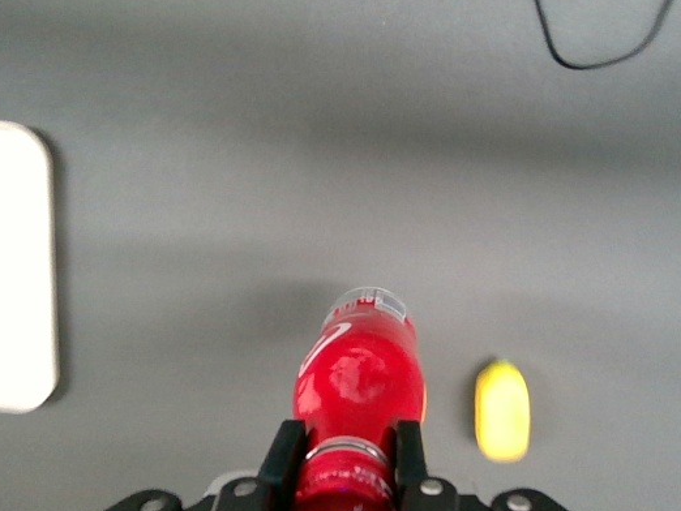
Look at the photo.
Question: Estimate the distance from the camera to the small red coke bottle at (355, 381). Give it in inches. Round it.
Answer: around 6 inches

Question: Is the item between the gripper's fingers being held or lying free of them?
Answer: It is positioned between the gripper's two black fingers, which appear to be holding it.

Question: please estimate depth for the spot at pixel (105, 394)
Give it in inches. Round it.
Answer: around 19 inches

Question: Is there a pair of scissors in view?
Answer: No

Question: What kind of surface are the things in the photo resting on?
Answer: A plain grey surface

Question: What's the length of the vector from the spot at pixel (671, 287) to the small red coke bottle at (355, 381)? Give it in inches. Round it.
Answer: around 16 inches

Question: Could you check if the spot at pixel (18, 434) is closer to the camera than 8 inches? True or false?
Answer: false

